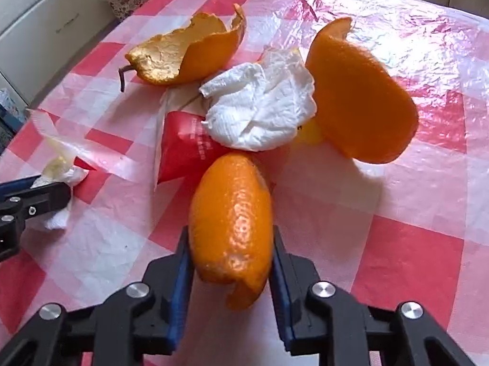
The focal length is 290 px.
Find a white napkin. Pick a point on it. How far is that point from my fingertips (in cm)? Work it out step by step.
Where the fingertips would meet: pixel (233, 244), depth ≈ 12.9 cm
White napkin: pixel (262, 107), depth ≈ 15.2 cm
Forward = object depth - fingertip depth = 15.2 - 12.9 = 2.3 cm
Right of the fingertips ≈ 1.5 cm
Down from the fingertips ≈ -6.6 cm
Total distance = √(forward² + right² + down²) = √(2.3² + 1.5² + (-6.6)²) = 7.1 cm
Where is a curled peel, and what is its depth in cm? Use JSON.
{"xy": [364, 103], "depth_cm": 12.6}
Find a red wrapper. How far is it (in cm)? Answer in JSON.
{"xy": [183, 145], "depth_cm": 15.8}
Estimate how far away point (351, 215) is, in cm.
13.6
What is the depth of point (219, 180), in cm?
12.0
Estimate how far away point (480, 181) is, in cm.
12.3
